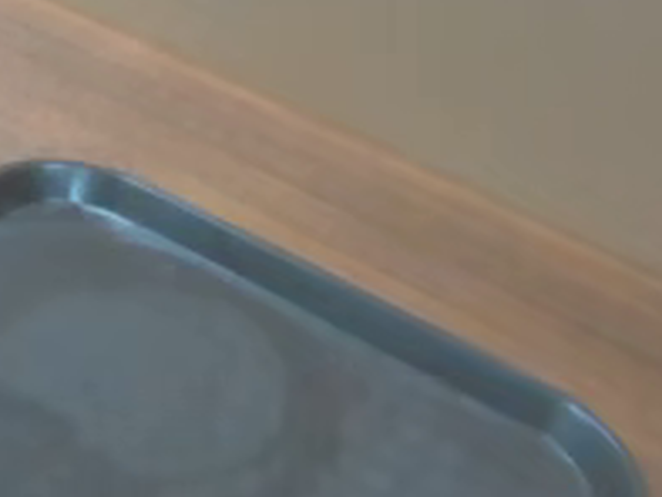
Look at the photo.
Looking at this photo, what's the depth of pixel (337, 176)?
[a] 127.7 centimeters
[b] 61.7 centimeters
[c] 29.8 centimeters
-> [b]
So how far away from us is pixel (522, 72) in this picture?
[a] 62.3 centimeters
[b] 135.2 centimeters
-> [a]
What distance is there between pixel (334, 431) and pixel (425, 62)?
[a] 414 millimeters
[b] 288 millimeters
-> [b]
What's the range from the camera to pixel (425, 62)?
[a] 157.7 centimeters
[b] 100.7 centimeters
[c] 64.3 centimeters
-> [c]
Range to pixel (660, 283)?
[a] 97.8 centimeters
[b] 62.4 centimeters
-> [b]
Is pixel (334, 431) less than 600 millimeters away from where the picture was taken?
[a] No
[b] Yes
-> [b]
